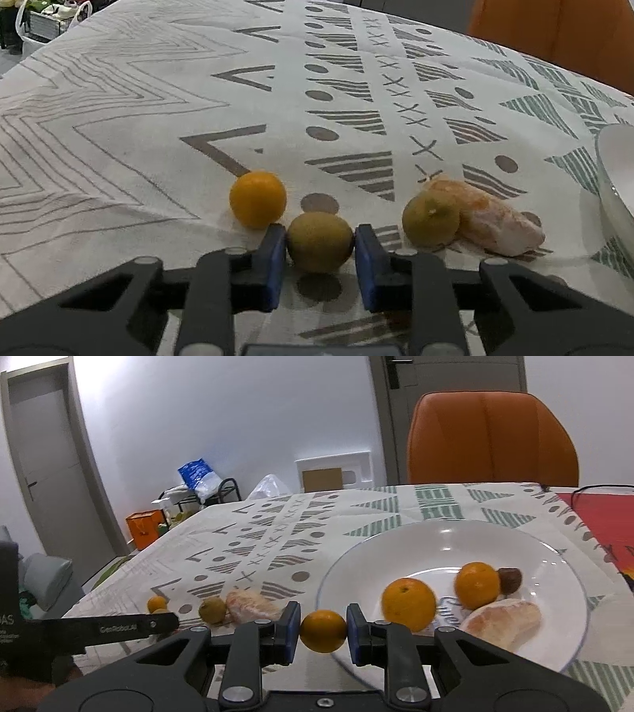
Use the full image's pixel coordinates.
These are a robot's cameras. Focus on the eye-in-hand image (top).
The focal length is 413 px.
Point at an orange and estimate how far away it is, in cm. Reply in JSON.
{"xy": [258, 200], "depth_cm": 17.1}
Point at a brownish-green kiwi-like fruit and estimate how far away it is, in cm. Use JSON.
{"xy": [320, 240], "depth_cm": 14.3}
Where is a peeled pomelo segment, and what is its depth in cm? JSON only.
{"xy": [498, 224], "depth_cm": 18.9}
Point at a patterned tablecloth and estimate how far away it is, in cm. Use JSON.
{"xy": [105, 127], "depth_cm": 20.2}
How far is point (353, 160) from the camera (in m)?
0.22
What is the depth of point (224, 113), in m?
0.23
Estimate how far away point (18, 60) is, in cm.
147.4
